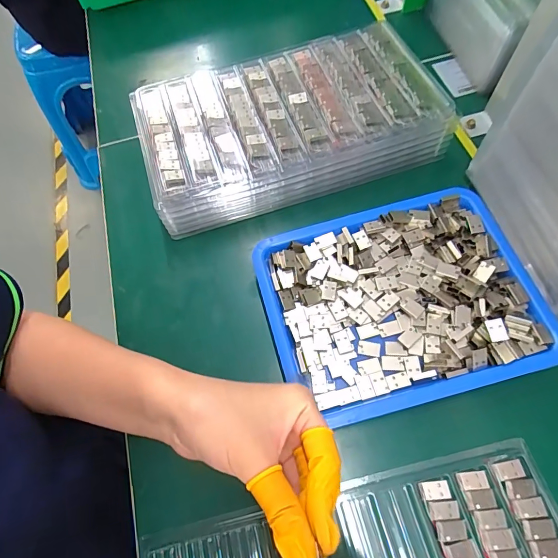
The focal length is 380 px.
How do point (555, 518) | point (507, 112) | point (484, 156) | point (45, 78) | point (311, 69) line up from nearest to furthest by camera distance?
point (555, 518) → point (507, 112) → point (484, 156) → point (311, 69) → point (45, 78)

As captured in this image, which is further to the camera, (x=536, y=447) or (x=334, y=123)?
(x=334, y=123)

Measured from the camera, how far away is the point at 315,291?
335mm

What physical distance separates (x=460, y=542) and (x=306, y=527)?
149mm

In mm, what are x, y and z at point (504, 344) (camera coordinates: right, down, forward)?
(173, 51, 300)

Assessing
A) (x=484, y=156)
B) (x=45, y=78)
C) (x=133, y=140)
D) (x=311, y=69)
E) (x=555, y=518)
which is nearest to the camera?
(x=555, y=518)

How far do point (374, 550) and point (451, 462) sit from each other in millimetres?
84

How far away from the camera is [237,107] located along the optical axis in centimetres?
39.1

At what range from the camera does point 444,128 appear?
1.248 ft

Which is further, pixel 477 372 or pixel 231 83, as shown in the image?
pixel 231 83

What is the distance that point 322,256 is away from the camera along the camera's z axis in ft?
1.15

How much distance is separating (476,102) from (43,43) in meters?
1.14

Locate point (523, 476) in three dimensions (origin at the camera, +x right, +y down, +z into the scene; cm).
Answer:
(17.3, 14.1, 27.6)

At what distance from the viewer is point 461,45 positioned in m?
0.53

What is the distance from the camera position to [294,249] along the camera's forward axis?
355 mm

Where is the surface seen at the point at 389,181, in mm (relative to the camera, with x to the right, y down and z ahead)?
(115, -102, 409)

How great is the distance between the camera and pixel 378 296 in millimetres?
337

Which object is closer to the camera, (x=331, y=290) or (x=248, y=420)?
(x=248, y=420)

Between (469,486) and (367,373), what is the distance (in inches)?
4.07

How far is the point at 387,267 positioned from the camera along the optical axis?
0.35 meters

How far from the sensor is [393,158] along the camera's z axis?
0.39 m

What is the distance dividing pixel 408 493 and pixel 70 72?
130.5cm

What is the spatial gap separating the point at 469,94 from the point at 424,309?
28.6cm
